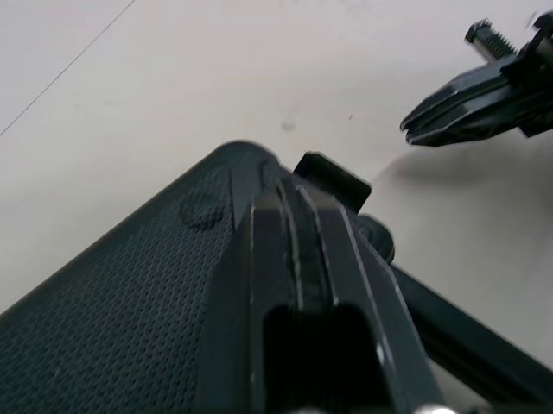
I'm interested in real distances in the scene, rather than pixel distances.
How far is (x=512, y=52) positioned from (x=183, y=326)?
20.6 cm

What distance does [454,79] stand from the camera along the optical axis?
16.4 centimetres

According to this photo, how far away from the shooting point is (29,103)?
20.6 cm

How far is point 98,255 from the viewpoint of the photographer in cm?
9.5

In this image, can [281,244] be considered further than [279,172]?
No

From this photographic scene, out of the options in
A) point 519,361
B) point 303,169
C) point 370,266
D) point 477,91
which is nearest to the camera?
point 370,266

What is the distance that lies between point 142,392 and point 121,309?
2.0cm

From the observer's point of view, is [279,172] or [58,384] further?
[279,172]

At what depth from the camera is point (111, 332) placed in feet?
0.27

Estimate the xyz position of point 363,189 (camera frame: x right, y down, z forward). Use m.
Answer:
(0.030, -0.006, 0.119)

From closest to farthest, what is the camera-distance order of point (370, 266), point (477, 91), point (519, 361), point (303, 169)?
1. point (370, 266)
2. point (519, 361)
3. point (303, 169)
4. point (477, 91)

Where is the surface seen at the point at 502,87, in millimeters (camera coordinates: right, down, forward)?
(107, -56, 159)

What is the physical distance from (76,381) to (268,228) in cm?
5.9

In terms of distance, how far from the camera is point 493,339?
0.09 meters

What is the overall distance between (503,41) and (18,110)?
11.01 inches

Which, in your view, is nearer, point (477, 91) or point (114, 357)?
point (114, 357)

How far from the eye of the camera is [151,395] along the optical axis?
3.00 inches

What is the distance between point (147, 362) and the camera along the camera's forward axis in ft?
0.26

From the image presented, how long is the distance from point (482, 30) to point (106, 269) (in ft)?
0.72

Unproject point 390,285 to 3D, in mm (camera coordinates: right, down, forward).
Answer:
(20, 14, 60)

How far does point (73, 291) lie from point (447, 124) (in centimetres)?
16.2

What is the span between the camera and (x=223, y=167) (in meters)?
0.11

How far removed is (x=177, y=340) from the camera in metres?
0.08
